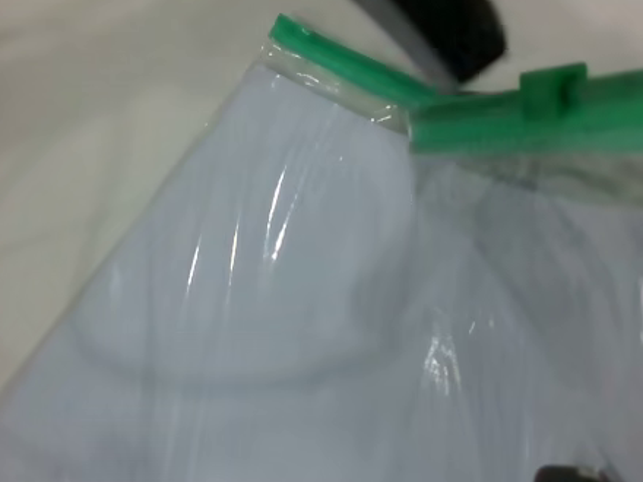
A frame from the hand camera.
From where this photo was taken, how far away is the surface at (86, 168)? (Unit: meters) Use a full sentence.
The estimated depth of the surface at (86, 168) from the camera is 0.375 m.
Along the viewing direction, how far away is the surface at (113, 343)? (Unit: meters) Use a full sentence.
The depth of the surface at (113, 343) is 0.353 m.
Camera-to-surface at (130, 230) range? (Unit: meters) Use a full sentence.
Relative to the camera, the surface at (130, 230) sits at a depth of 0.352 m.
Next, the distance between the surface at (0, 292) and the surface at (113, 343). (Unit: meters) Use a full sentence.
Measured in 3D, the distance from the surface at (0, 292) to the surface at (113, 343) is 0.057 m.
how far away is the surface at (196, 241) from the camera in this shot
(Unit: meters) Use a full sentence.
Measured from the camera, the surface at (196, 241) is 0.352 m away.
Quick sanity check: the surface at (152, 213) more than 0.8 m out from the camera? Yes or no?
No.
How much distance lies between the surface at (86, 168) and the surface at (152, 213), point to point? (Unit: meters) Use a full sentence.
Taking depth into account, the surface at (86, 168) and the surface at (152, 213) are 0.045 m apart.
